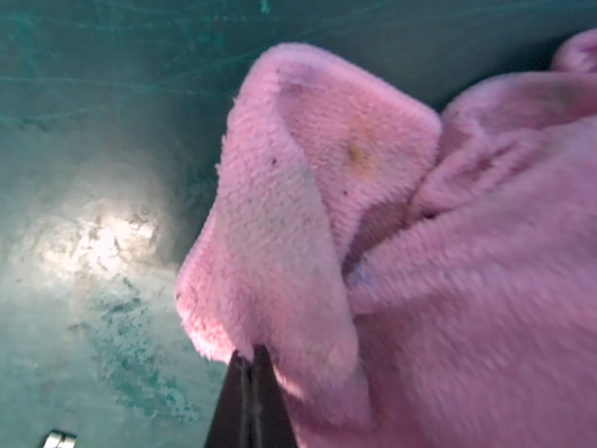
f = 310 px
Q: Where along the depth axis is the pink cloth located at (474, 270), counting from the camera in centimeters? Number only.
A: 8.5
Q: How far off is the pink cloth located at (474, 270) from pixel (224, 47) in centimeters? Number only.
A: 8.5
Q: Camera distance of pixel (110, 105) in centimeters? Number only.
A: 8.2
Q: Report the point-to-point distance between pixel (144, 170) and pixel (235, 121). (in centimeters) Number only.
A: 3.7
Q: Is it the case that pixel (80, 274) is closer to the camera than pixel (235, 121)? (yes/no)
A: no
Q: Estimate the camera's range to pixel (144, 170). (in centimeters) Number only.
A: 9.3
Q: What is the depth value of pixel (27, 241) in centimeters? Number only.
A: 9.2
